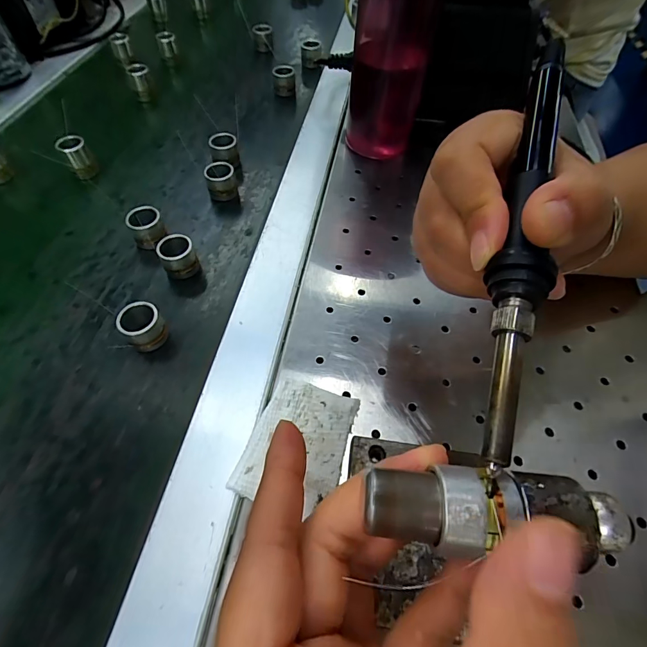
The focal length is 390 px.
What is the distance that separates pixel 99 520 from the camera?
0.20 meters

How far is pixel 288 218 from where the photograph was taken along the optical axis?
31.2 centimetres

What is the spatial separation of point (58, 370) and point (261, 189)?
20.8 centimetres

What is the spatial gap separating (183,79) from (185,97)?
0.02 meters

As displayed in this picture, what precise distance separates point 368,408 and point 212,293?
13.7 centimetres

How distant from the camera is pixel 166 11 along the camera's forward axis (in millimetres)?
558

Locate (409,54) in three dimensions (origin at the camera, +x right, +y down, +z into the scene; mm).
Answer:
(74, -234, 326)

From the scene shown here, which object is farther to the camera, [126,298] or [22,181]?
[22,181]

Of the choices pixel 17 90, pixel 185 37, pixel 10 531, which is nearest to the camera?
pixel 10 531

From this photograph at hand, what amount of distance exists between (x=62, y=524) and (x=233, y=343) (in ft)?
0.41

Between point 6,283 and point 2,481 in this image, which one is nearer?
point 2,481

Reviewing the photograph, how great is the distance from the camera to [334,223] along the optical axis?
30.9 cm

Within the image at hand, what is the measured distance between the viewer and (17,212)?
1.054 ft

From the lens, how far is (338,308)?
0.27 metres

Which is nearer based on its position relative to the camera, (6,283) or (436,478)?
(436,478)

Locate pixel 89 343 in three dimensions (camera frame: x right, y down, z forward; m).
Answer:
(-0.154, 0.013, 0.254)

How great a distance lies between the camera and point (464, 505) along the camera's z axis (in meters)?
0.12

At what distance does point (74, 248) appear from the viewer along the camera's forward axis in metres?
0.30

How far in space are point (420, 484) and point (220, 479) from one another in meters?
0.12

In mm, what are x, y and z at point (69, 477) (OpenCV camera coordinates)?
(-136, 82, 211)

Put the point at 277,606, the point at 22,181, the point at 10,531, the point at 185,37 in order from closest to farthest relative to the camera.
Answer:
the point at 277,606
the point at 10,531
the point at 22,181
the point at 185,37

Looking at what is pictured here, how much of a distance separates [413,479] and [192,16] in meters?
0.74

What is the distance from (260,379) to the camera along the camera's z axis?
0.23 m
